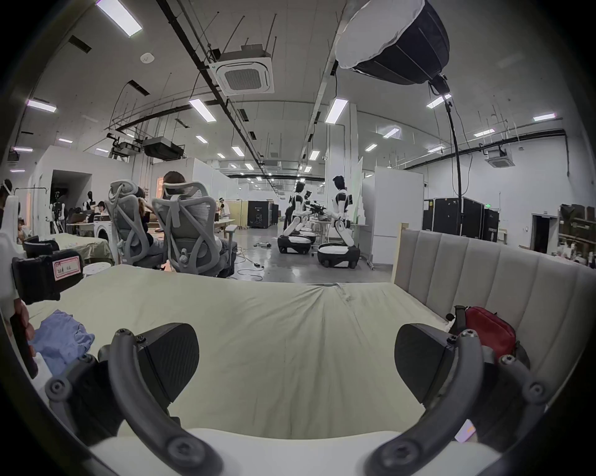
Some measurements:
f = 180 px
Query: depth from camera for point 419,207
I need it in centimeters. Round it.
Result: Roughly 264 cm from the viewpoint.
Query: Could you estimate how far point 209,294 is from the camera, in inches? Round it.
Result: Roughly 29 in.
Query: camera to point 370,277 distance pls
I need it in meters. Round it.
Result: It's about 2.42 m away.
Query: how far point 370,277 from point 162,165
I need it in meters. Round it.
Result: 8.17 m or so.
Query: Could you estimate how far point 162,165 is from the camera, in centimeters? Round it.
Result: That's 546 cm.
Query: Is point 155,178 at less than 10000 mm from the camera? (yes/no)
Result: Yes.
